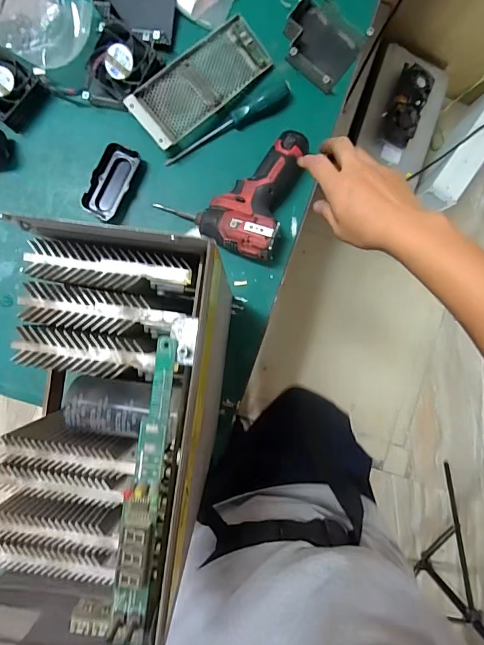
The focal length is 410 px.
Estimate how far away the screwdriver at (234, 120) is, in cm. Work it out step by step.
Edge pixels: (166, 166), (288, 84)
True size across the line of sight: about 22.1 cm
Size in the image = sqrt((288 - 166)^2 + (166 - 84)^2) = 147 px
Distance from the camera = focal length * true size / size in the image = 410 * 22.1 / 147 = 61.6 cm
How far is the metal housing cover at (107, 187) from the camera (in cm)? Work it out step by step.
Edge pixels: (126, 148), (96, 217)
True size across the line of sight: about 11.1 cm
Size in the image = sqrt((126 - 96)^2 + (217 - 148)^2) = 75 px
Distance from the camera = focal length * true size / size in the image = 410 * 11.1 / 75 = 60.7 cm
